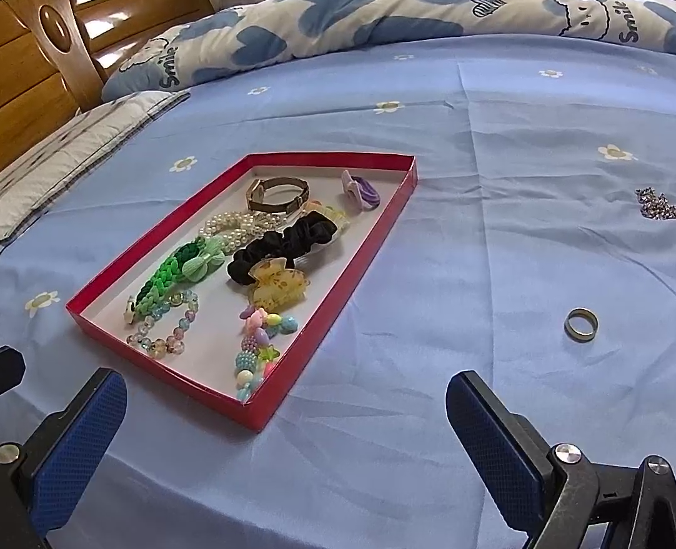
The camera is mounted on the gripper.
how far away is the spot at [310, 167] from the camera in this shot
41.9 cm
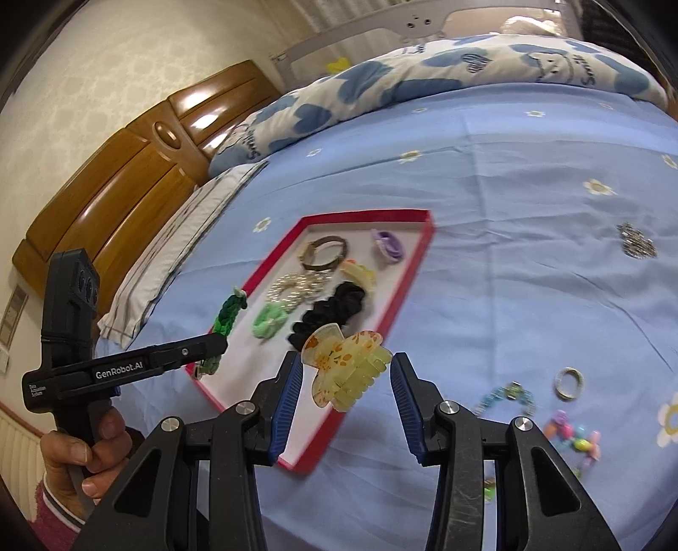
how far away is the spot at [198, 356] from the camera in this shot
17.5 cm
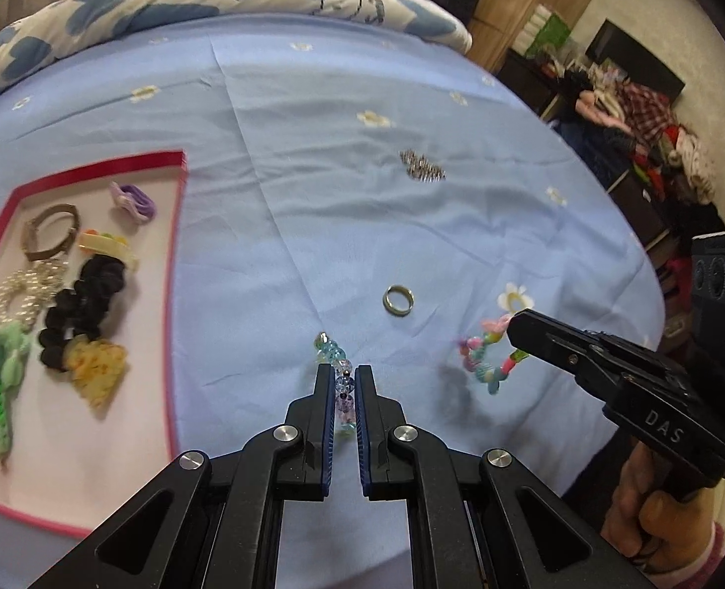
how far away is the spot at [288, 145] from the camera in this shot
28.6 cm
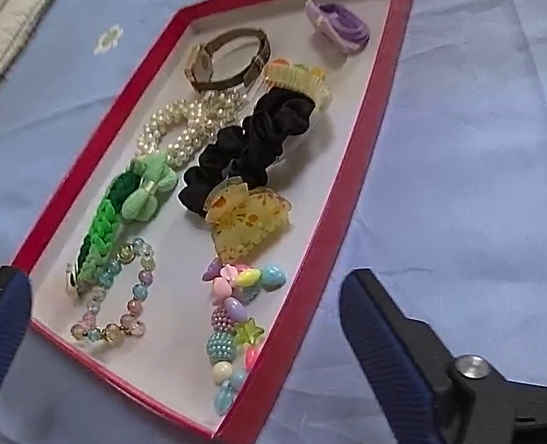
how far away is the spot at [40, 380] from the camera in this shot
24.7 cm
